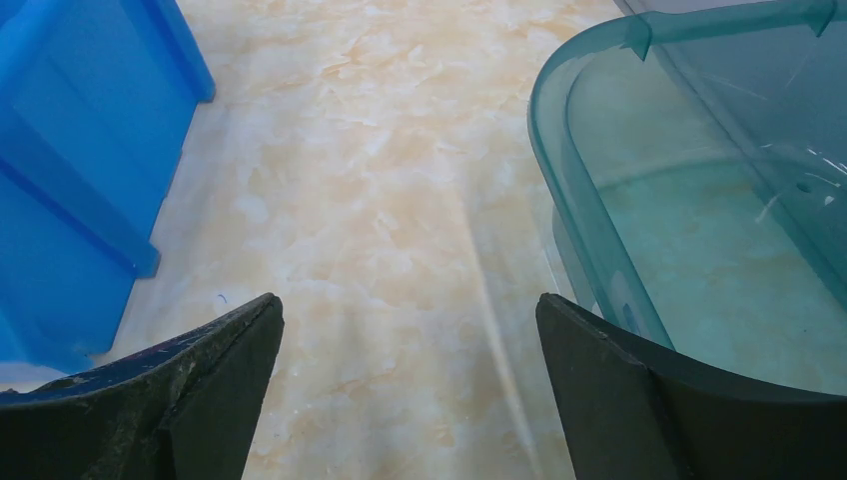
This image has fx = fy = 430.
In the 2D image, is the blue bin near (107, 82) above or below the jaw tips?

Above.

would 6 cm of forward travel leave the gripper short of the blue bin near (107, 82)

Yes.

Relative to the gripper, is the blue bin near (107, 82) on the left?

Yes.

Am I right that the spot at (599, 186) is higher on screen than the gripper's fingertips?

Yes.

